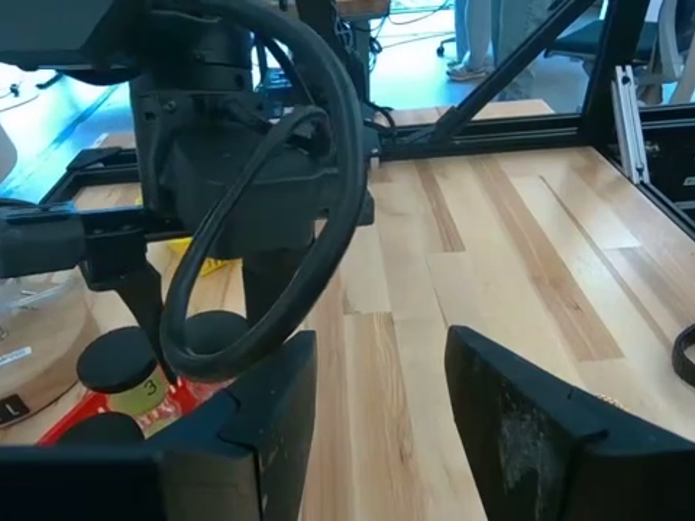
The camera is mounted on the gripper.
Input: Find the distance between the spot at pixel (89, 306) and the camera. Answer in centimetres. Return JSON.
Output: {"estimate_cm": 45.6}
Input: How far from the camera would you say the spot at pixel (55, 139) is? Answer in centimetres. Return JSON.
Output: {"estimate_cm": 297.0}
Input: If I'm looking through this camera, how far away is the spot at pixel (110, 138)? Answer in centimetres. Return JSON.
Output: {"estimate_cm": 77.6}
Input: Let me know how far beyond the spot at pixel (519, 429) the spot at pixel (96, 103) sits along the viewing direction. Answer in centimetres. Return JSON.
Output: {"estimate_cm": 336.3}
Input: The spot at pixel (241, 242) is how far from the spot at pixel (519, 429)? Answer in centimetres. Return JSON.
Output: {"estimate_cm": 12.8}
